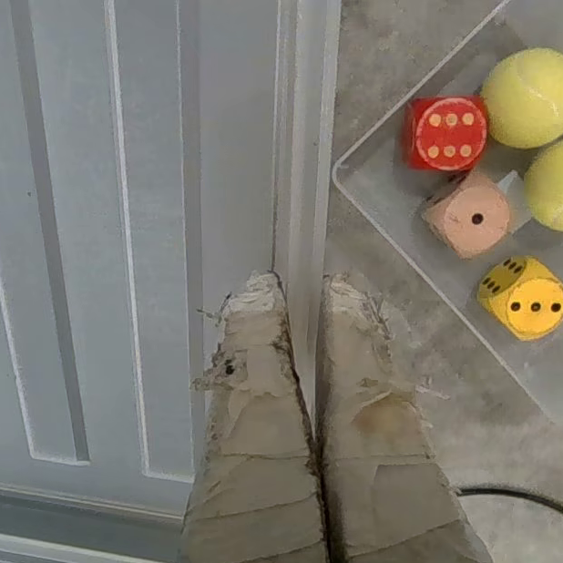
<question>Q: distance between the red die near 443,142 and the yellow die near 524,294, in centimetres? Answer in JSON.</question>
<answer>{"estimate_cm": 12.6}</answer>
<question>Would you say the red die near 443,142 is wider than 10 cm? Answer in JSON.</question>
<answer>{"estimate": false}</answer>
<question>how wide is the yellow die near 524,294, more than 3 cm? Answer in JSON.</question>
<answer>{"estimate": true}</answer>
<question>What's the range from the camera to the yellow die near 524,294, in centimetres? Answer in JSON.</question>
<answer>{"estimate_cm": 42.5}</answer>
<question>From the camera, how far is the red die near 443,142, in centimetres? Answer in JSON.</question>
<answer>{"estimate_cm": 39.5}</answer>
